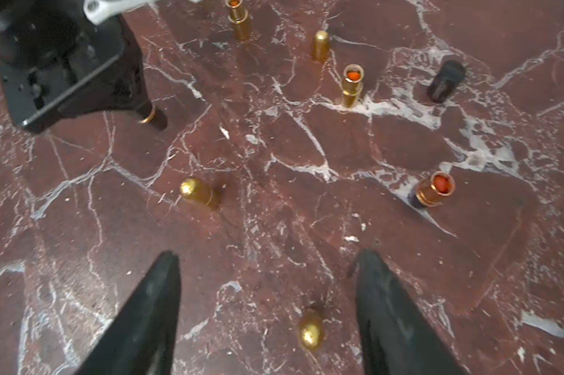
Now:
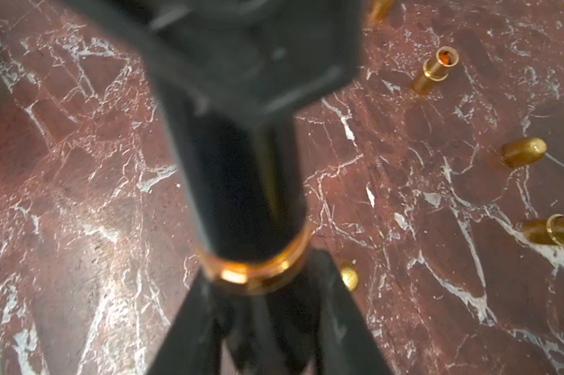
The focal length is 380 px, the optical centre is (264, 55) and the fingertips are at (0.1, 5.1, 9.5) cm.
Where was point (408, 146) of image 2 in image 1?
[244, 82]
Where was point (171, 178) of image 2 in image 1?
[60, 196]
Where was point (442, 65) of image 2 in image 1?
[233, 8]
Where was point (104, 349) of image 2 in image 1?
[36, 359]
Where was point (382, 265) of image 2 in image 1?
[246, 178]
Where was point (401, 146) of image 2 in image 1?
[239, 84]
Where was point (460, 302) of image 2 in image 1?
[309, 175]
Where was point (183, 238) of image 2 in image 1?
[82, 238]
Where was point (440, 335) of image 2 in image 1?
[301, 206]
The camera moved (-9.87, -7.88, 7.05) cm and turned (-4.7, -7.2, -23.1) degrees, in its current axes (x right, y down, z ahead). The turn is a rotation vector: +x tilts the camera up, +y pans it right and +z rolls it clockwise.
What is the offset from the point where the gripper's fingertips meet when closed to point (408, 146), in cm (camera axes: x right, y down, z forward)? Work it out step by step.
Match in image 1: (244, 82)
Lens distortion: small
With the camera's turn undone = (244, 82) rotated by (4.7, 7.2, 23.1) degrees = (288, 51)
Shift in x = 288 − 408 = -120 px
Pixels from centre = 288 − 264 = 24 px
Depth = (focal length × move right − pixels from centre × move ahead) ÷ shift = (380 × (-9.87) − 24 × 7.05) ÷ (-120) = (-3750.6 − 169.2) ÷ (-120) = -3919.8 ÷ (-120) = 32.7 cm
Right of the camera ≈ 12.5 cm
Down from the camera ≈ 7.3 cm
From the fingertips = (right, down, depth) − fingertips = (12.5, 7.3, 32.7) − (0.1, 5.1, 9.5) = (12.4, 2.2, 23.2) cm
Is that point where the fingertips would close? no
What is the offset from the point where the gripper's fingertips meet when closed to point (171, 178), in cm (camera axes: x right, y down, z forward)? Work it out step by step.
Match in image 1: (60, 196)
Lens distortion: small
With the camera's turn undone = (60, 196) rotated by (4.7, 7.2, 23.1) degrees = (91, 81)
Shift in y = 81 − 178 = -97 px
Pixels from centre = 81 − 55 = 26 px
Depth = (focal length × move down − pixels from centre × move ahead) ÷ shift = (380 × (-7.88) − 26 × 7.05) ÷ (-97) = (-2994.4 − 183.3) ÷ (-97) = -3177.7 ÷ (-97) = 32.8 cm
Right of the camera ≈ -8.0 cm
Down from the camera ≈ 9.9 cm
From the fingertips = (right, down, depth) − fingertips = (-8.0, 9.9, 32.8) − (0.1, 5.1, 9.5) = (-8.1, 4.8, 23.3) cm
Is that point where the fingertips would close? no
